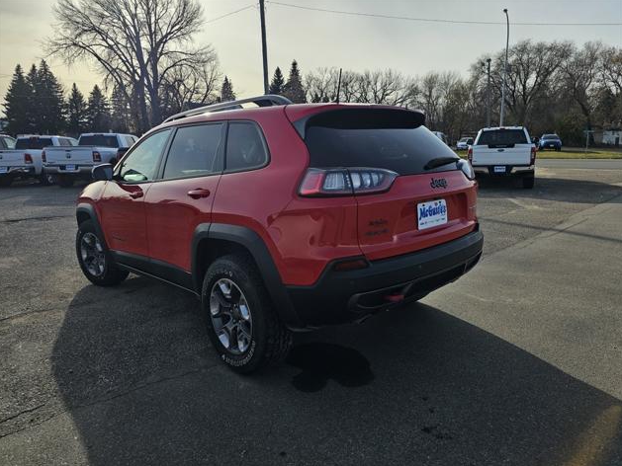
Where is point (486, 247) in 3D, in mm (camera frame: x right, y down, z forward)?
(2592, 212, 6460)

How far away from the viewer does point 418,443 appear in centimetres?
223

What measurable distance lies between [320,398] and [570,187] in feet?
45.5

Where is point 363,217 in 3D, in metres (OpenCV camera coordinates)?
(0.29, -0.08, 2.40)

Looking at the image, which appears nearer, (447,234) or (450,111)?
(447,234)

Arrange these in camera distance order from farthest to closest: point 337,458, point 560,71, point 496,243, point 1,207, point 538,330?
point 560,71, point 1,207, point 496,243, point 538,330, point 337,458

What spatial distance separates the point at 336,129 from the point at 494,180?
1314 cm

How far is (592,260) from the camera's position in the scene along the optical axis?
5653 mm

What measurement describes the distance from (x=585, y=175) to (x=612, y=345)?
16.8 meters

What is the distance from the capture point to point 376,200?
245 cm

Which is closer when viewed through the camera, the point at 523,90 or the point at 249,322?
the point at 249,322

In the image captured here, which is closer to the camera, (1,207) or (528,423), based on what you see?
(528,423)

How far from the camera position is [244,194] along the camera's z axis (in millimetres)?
2720

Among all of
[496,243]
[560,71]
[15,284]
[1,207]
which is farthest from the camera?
[560,71]

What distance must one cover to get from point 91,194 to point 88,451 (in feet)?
10.3

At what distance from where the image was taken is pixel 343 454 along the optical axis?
2.16 metres

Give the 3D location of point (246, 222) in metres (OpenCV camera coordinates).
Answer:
(-0.40, -0.06, 2.68)

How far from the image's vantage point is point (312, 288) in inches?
95.4

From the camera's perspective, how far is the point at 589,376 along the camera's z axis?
112 inches

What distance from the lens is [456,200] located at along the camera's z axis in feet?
10.1

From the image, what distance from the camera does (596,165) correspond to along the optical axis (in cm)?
2315

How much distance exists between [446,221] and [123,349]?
8.39 feet

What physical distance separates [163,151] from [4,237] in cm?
554
